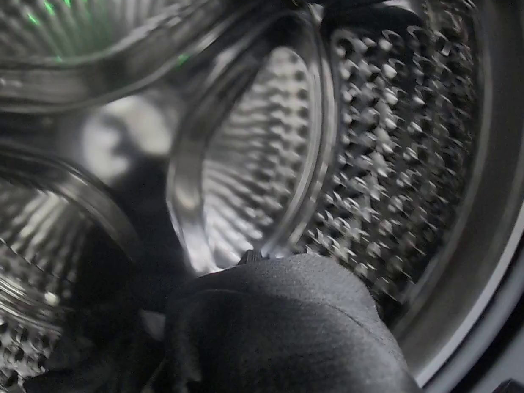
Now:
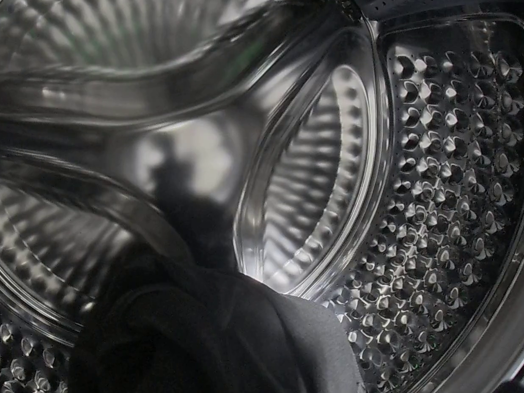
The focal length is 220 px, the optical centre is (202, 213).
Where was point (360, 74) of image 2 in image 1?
[302, 56]
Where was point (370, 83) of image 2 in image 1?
[313, 65]
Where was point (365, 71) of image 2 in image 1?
[307, 53]
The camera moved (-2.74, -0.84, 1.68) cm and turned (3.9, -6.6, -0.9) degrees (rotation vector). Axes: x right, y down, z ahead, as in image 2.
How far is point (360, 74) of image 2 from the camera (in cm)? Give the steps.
Match in image 1: (302, 56)
Lens distortion: too large to triangulate
Depth ≈ 16.5 cm
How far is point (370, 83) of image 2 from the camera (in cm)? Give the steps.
Match in image 1: (313, 65)
Lens distortion: too large to triangulate
Depth ≈ 17.1 cm
